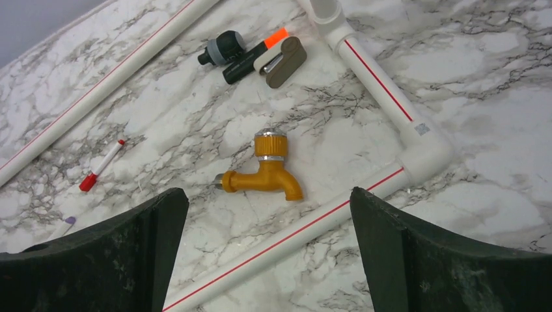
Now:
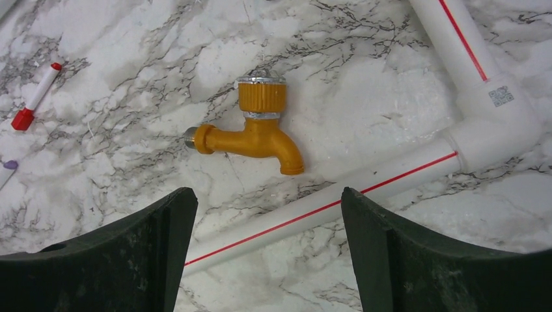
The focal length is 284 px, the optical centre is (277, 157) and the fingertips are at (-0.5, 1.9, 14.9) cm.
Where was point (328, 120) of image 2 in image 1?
[318, 161]
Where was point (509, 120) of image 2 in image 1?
[430, 143]
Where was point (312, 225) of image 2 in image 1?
[313, 238]
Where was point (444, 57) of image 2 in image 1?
[386, 111]
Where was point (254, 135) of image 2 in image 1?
[265, 173]
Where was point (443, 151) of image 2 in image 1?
[395, 169]
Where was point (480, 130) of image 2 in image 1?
[415, 152]
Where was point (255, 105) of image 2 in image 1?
[266, 151]
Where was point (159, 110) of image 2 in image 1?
[195, 166]
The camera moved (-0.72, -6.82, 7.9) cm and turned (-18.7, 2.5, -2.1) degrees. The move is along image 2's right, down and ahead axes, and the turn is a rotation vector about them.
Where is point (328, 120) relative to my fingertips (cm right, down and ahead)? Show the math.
Match in image 1: (318, 161)
Lens distortion: small
Corrected for the turn = (318, 161) rotated by (18.7, -2.5, 2.1) degrees = (309, 67)
Disparity in y = 67 - 120 = -53 px
Pixels from centre = 67 - 157 = -90 px
Depth = (focal length * move down - pixels from centre * move ahead) / disparity = (284 * (-6.82) - (-90) * 7.9) / (-53) = (-1936.88 - (-711)) / (-53) = -1225.88 / (-53) = 23.1 cm
Right of the camera = (x - centre x) * depth / focal length = (328 - 277) * 23.1 / 284 = 4.1 cm
Down from the camera = (y - centre y) * depth / focal length = (120 - 157) * 23.1 / 284 = -3.0 cm
From the fingertips = (right, down, depth) - fingertips = (4.1, -3.0, 23.1) - (-0.5, 1.9, 14.9) = (4.6, -4.9, 8.2) cm
Between the fingers? no
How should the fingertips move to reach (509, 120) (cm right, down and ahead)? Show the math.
Match in image 1: (430, 143)
Lens distortion: small
Corrected for the turn = (430, 143) rotated by (18.7, -2.5, 2.1) degrees = (426, 52)
Disparity in x = 426 - 509 = -83 px
Pixels from centre = 426 - 277 = 149 px
Depth = (focal length * move right - pixels from centre * move ahead) / disparity = (284 * (-0.72) - 149 * 7.9) / (-83) = (-204.48 - 1177.1) / (-83) = -1381.58 / (-83) = 16.6 cm
Right of the camera ≈ 13.8 cm
Down from the camera ≈ -2.2 cm
From the fingertips = (right, down, depth) - fingertips = (13.8, -2.2, 16.6) - (-0.5, 1.9, 14.9) = (14.3, -4.1, 1.7) cm
Between the fingers? no
